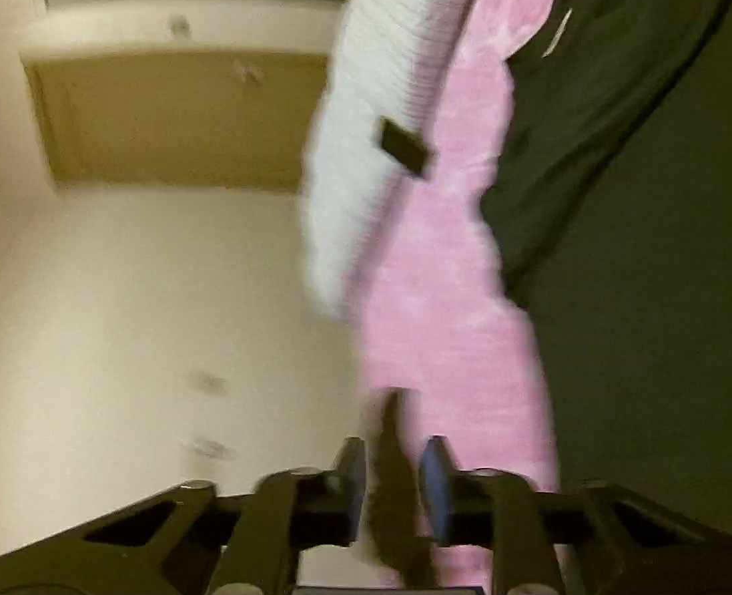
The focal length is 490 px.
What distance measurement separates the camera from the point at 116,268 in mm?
2351

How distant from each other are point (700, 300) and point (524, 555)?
32.3cm

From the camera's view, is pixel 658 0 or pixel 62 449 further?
pixel 62 449

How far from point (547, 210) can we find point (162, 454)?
6.360 ft

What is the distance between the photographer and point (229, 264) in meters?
2.488

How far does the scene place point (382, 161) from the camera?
108.2 cm

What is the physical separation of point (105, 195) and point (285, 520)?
2958 mm

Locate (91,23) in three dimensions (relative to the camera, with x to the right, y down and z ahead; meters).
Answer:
(-1.314, -1.334, 1.855)

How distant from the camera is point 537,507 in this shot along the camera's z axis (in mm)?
78

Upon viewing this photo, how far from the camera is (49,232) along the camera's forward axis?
2.371 metres

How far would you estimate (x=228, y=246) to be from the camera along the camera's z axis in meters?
2.541

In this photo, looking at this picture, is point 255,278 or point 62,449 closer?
point 62,449

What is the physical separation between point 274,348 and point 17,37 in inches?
84.01

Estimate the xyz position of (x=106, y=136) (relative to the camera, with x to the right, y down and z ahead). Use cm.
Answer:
(-146.9, -93.1, 245.0)

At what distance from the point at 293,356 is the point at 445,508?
2.248m

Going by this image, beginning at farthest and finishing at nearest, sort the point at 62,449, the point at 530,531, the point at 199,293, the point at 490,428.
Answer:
1. the point at 199,293
2. the point at 62,449
3. the point at 490,428
4. the point at 530,531

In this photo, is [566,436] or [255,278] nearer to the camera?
[566,436]

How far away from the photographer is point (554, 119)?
494 mm

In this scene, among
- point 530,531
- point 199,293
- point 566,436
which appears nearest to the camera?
point 530,531

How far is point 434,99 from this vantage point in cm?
93.7

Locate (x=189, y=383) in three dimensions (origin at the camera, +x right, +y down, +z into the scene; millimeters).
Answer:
(-799, 377, 2125)

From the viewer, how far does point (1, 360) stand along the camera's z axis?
1.947m
